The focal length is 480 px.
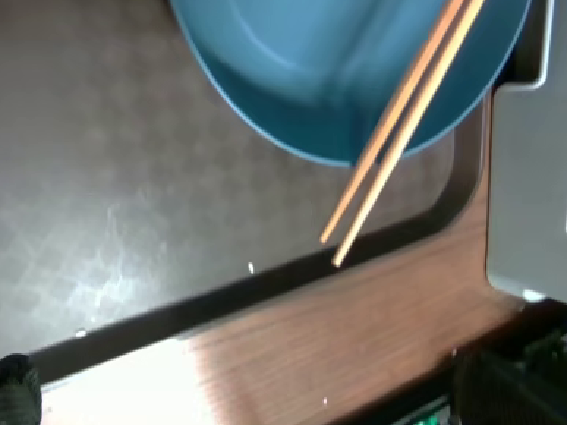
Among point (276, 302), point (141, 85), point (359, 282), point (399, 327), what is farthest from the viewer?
point (399, 327)

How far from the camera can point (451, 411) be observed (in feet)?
1.293

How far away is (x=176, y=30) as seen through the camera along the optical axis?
0.722 feet

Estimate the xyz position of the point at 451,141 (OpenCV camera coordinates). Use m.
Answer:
(0.111, -0.048, 0.327)

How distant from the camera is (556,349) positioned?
0.418 meters

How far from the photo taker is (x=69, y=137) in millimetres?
210

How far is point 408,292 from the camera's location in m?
0.356

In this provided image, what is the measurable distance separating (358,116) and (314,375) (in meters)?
0.182

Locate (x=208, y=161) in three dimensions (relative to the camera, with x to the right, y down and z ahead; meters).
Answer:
(-0.040, -0.026, 0.247)

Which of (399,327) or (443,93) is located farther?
(399,327)

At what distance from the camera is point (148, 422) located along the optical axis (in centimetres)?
28.0

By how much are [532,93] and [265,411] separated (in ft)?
0.889

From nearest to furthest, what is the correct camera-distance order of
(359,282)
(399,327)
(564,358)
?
(359,282), (399,327), (564,358)

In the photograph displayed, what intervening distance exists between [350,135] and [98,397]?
200mm

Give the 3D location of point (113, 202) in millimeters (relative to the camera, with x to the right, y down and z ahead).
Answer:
(-84, -5, 229)

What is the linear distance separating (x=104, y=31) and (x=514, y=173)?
0.282 metres

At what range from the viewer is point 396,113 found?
0.225m

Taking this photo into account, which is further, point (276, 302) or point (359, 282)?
point (359, 282)

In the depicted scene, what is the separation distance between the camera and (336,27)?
258 millimetres

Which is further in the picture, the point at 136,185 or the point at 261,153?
the point at 261,153

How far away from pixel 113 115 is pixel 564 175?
10.85 inches

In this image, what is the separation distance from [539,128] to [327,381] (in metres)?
0.221

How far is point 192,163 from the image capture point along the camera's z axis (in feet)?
0.796
